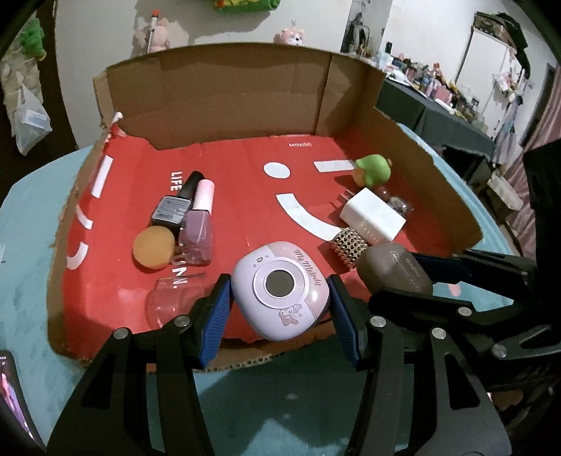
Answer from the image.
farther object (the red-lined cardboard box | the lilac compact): The red-lined cardboard box
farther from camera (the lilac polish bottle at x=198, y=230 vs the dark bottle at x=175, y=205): The dark bottle
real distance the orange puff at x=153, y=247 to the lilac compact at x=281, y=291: 11.3 centimeters
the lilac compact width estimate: 4.4 centimeters
